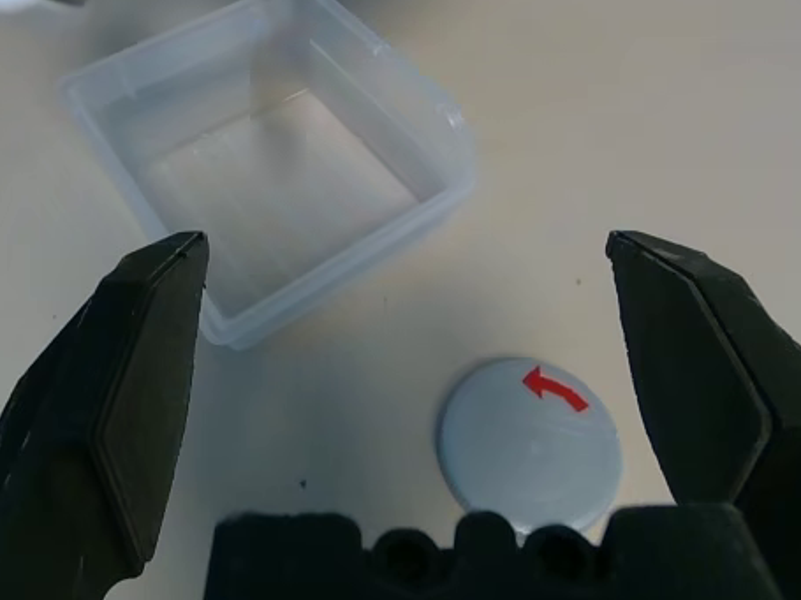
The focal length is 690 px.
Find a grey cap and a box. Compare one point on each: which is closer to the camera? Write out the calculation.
Grey cap: pixel (527, 444), depth ~ 20.7 cm
Box: pixel (275, 155), depth ~ 28.6 cm
Comparison: 20.7 < 28.6
Closer to the camera: grey cap
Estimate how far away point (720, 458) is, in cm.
8.4
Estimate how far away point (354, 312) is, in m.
0.241
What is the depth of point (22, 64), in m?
0.326
